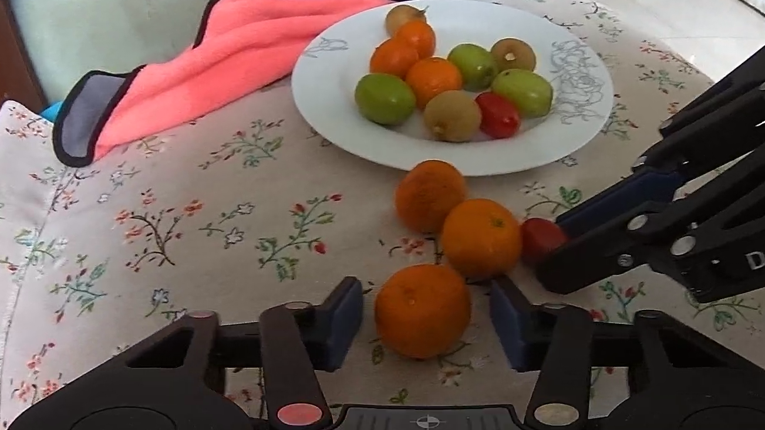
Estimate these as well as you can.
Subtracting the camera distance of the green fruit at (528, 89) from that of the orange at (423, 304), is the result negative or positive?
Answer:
Negative
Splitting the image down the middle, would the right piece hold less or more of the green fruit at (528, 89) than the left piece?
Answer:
More
